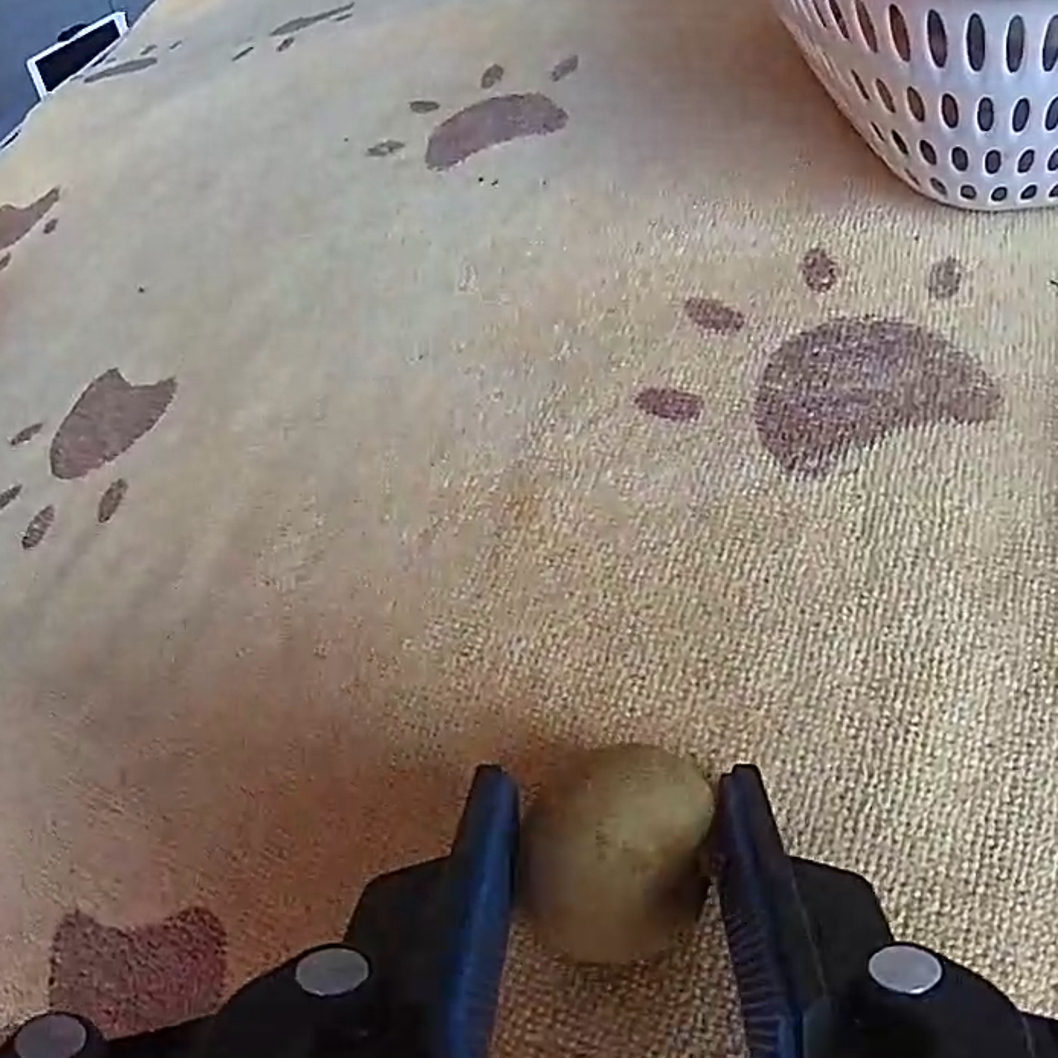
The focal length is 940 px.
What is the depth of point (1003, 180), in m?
0.172
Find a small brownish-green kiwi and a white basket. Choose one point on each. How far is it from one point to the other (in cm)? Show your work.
Small brownish-green kiwi: pixel (615, 831), depth ≈ 11.3 cm
White basket: pixel (1003, 89), depth ≈ 14.6 cm
Offset across the image ≈ 14.0 cm
Depth offset = 14.6 - 11.3 = 3.3 cm
Total distance = sqrt(offset across the image^2 + depth offset^2) = sqrt(14.0^2 + 3.3^2) = 14.4 cm
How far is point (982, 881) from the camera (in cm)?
11.4
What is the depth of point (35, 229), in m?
0.325
